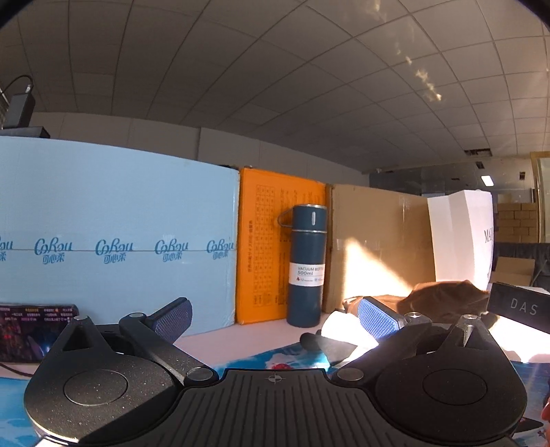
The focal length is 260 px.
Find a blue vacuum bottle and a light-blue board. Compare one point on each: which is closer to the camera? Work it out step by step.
Blue vacuum bottle: pixel (306, 268), depth ~ 42.9 cm
Light-blue board: pixel (113, 247), depth ~ 27.5 cm
Depths: 27.5 < 42.9
Closer to the camera: light-blue board
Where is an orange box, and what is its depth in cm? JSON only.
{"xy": [265, 247], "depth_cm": 45.6}
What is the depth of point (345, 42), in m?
1.693
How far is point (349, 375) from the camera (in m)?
0.060
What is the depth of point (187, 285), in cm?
35.3
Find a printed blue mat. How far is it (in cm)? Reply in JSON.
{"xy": [261, 358], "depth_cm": 30.1}
